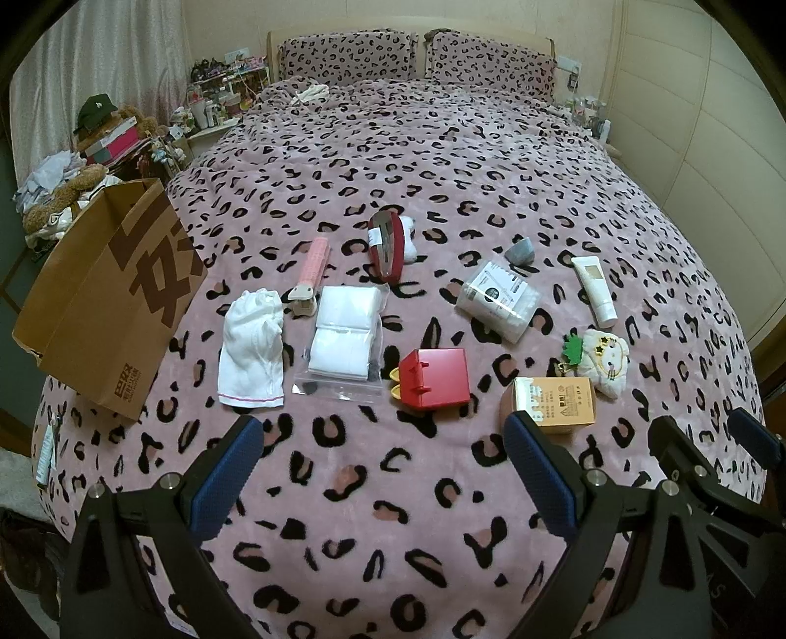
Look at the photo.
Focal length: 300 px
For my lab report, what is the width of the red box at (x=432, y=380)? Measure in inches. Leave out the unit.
2.4

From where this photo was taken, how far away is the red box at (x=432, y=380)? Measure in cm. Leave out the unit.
25.3

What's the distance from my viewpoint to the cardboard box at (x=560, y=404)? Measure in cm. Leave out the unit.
22.4

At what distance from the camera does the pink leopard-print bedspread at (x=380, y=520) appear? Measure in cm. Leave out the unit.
21.8

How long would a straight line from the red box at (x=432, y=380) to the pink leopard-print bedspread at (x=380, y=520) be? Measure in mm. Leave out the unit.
129

